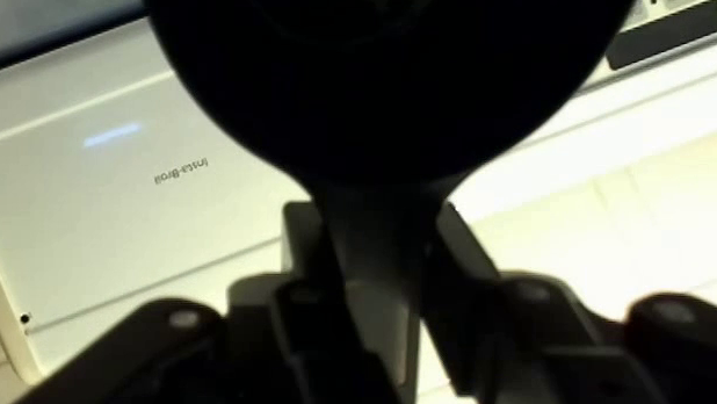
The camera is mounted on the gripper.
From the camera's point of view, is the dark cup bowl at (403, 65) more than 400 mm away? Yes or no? No
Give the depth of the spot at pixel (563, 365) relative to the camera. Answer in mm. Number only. 107
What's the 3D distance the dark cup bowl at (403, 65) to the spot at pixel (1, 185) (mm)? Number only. 320
